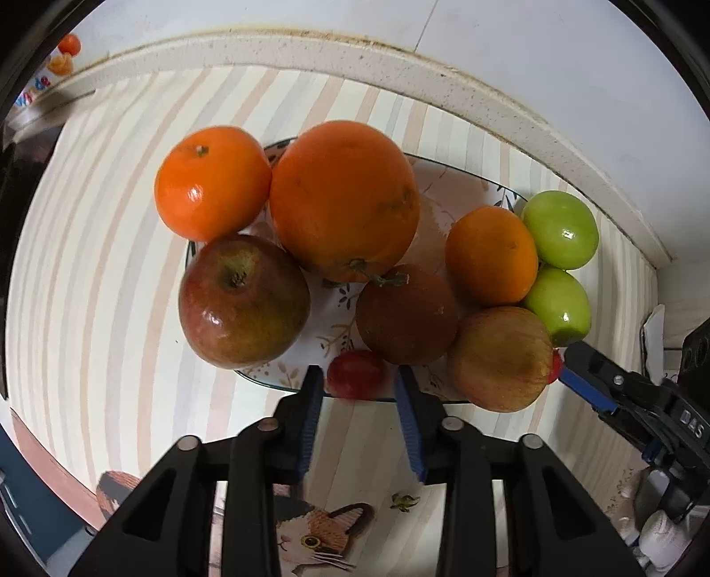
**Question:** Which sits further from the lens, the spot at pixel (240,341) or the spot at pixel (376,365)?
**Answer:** The spot at pixel (376,365).

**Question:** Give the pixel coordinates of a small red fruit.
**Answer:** (355,374)

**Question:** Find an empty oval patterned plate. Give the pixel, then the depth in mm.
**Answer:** Not in view.

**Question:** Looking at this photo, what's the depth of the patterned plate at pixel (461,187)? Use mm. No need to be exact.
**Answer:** Roughly 176 millimeters.

